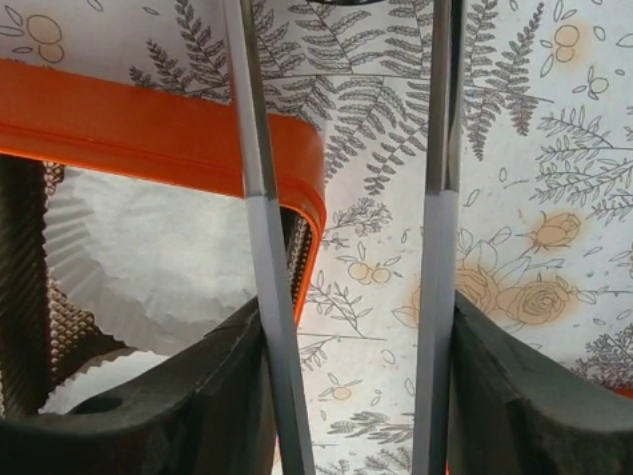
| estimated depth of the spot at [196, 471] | 2.7 in |
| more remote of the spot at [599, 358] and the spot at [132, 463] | The spot at [599, 358] |
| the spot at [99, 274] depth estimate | 9.3 in |
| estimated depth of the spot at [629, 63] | 8.0 in |
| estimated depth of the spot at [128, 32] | 7.9 in |
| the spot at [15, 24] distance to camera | 7.8 in |
